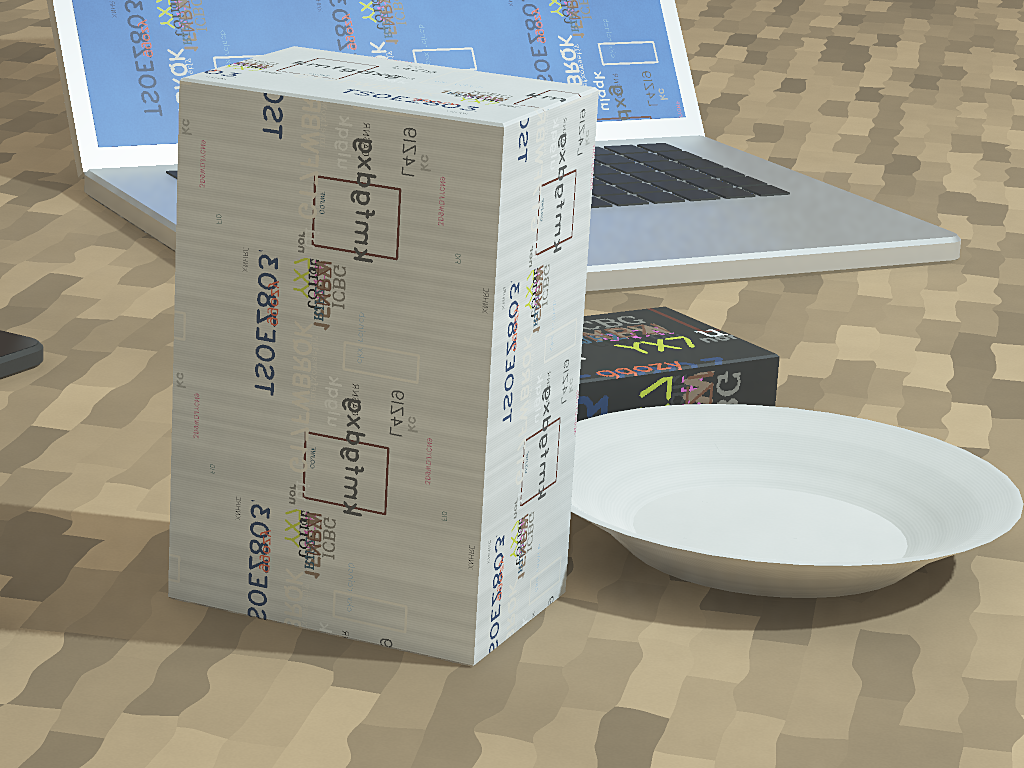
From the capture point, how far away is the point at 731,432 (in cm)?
89.7

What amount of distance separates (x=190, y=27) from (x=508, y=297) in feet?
1.951

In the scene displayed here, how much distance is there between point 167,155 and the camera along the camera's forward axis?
1.250 meters

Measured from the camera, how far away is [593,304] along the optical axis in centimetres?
110.3

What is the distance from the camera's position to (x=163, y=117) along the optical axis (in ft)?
4.113

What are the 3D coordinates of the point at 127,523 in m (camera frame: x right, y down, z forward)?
(-0.116, 0.042, 0.828)

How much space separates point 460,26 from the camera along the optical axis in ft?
4.386

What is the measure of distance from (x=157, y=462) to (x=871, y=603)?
0.238 meters

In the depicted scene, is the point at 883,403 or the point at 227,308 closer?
the point at 227,308

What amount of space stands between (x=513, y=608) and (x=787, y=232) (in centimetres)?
46.8

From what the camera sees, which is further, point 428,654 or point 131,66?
point 131,66

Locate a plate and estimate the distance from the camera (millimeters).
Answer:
[783, 497], 873 millimeters

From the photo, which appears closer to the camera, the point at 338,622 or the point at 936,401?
the point at 338,622

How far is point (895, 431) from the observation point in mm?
890

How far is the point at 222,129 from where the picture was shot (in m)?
0.726

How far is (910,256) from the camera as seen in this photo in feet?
3.901

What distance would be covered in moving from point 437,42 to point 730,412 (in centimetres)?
47.3

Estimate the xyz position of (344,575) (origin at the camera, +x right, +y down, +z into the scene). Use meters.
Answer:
(-0.046, 0.052, 0.745)
